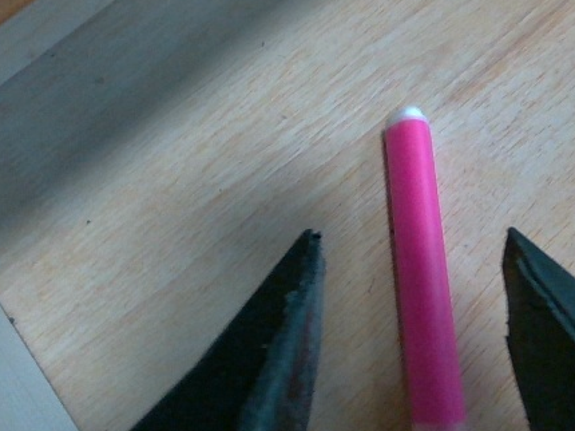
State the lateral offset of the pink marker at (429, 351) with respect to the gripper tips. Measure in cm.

1.3 cm right

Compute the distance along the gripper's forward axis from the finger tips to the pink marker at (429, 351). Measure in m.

0.024 m

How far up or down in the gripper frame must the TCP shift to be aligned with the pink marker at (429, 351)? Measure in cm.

5.5 cm down

